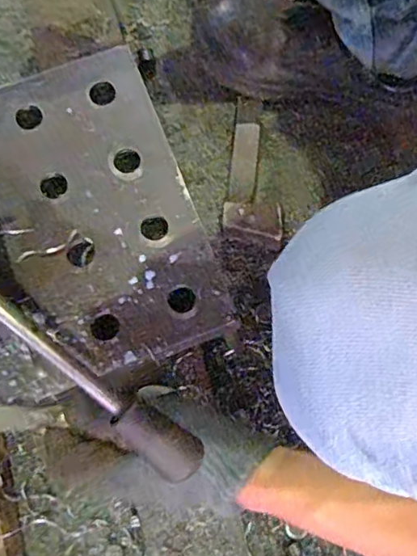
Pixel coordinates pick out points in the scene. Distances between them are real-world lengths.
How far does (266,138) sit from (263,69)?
0.072m

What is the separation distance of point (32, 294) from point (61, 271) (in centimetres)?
3.3

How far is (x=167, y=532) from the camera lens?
1.717 feet

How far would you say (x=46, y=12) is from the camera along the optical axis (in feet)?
2.393

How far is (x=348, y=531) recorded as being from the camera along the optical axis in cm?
29.2

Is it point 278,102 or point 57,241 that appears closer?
point 57,241

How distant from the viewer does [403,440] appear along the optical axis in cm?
17.0

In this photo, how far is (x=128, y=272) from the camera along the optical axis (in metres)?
0.537

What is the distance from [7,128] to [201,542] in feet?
1.467

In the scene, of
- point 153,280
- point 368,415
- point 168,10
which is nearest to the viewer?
point 368,415

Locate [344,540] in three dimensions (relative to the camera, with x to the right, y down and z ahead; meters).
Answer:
(0.077, 0.148, 0.296)

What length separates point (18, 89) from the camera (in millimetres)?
594

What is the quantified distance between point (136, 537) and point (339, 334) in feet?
1.478

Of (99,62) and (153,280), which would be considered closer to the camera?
(153,280)

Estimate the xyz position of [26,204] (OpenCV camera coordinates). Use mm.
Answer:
(-170, -67, 557)

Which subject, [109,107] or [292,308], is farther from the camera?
[109,107]

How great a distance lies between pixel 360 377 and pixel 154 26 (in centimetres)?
63.4

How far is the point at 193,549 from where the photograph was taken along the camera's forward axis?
51.5 cm

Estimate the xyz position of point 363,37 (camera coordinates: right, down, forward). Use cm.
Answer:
(14.7, -22.4, 53.4)

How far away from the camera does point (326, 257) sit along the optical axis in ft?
0.628

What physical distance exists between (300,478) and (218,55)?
498mm

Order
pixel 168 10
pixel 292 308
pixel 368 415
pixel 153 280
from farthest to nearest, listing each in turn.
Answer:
pixel 168 10, pixel 153 280, pixel 292 308, pixel 368 415

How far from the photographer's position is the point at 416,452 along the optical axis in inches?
6.74
